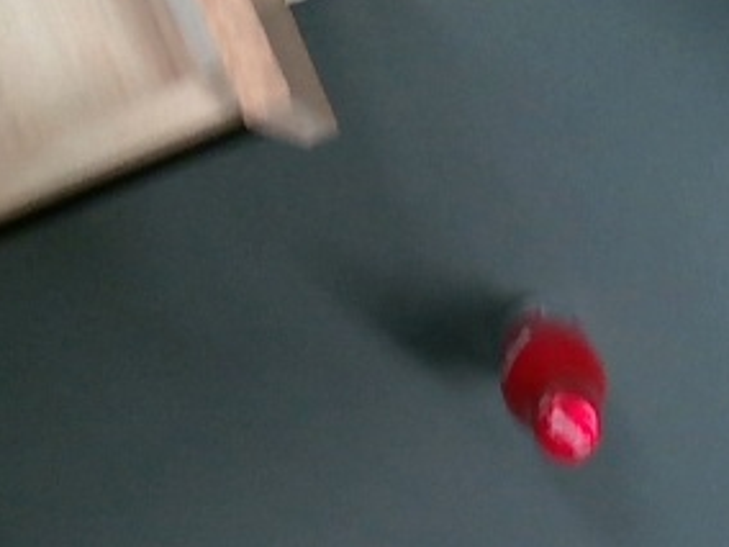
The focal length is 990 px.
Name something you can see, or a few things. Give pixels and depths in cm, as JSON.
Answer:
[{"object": "red bottle", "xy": [558, 383], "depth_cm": 43.0}]

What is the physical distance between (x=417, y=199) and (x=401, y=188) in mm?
11

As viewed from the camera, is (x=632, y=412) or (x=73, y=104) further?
(x=632, y=412)

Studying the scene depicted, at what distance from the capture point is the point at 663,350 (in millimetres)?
588

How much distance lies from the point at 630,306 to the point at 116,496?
0.34 m

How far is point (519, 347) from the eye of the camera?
49.9 cm

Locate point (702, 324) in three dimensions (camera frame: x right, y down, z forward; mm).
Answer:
(202, 31, 583)

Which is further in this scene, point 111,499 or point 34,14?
point 111,499

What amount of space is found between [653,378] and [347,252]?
200mm

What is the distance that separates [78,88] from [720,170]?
384mm

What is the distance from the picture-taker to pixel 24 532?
644mm

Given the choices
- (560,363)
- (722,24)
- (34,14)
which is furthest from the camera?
(722,24)

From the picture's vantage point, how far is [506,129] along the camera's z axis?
1.903ft

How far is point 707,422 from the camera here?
1.938 ft

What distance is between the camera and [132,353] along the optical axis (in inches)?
24.41

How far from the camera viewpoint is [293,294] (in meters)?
0.60

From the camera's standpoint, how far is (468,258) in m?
0.59

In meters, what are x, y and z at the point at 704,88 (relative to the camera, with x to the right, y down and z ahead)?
(0.195, -0.105, 0.566)
